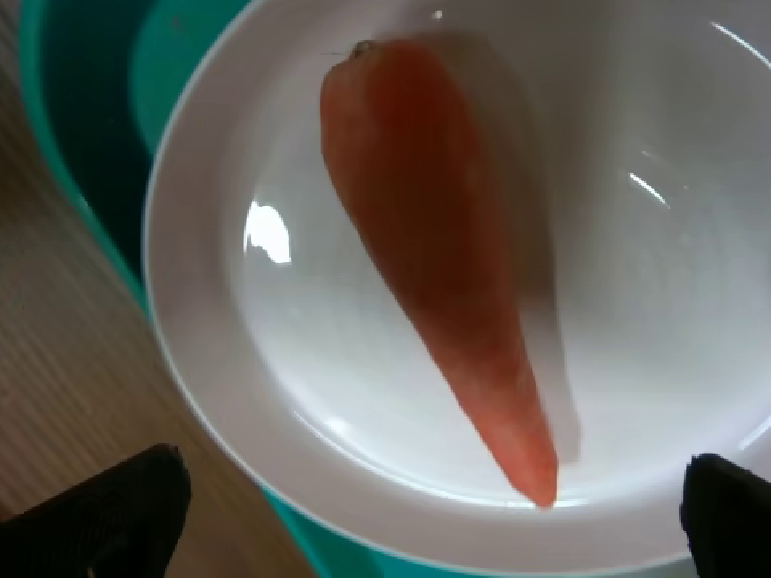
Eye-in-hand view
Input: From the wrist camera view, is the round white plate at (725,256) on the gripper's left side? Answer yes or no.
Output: no
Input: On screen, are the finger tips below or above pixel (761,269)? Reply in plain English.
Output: The finger tips appear below pixel (761,269) in the image.
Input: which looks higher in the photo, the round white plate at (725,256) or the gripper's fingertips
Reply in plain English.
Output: The round white plate at (725,256) is higher in the photo.
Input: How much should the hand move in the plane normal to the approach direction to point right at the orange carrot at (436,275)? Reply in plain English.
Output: The alignment correction needed for the orange carrot at (436,275) in the end effector's frame is 0.1 centimetres right and 2.5 centimetres up.
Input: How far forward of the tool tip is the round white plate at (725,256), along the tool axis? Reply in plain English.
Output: In the pointing direction, the distance still to close between the jaws and the round white plate at (725,256) is 5.0 centimetres.
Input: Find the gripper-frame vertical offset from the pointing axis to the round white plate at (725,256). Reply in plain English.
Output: The TCP, moving up or down in the tool frame to center on the round white plate at (725,256), needs to go 2.3 centimetres up.
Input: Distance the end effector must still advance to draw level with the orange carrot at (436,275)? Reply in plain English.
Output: Only counting the approach direction, the orange carrot at (436,275) is forward of the fingertip plane by 3.4 centimetres.
